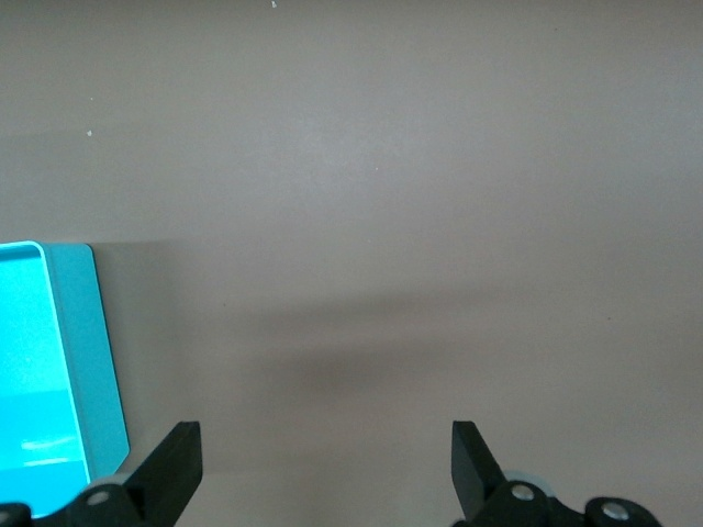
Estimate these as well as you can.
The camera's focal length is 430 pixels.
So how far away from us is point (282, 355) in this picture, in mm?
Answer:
582 mm.
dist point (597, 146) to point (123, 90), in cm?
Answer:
61.1 cm.
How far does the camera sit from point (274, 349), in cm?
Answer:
58.1 cm.
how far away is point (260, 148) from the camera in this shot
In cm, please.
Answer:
54.4 cm.
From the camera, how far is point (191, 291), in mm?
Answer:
568 mm.
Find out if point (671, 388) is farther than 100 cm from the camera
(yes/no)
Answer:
No.
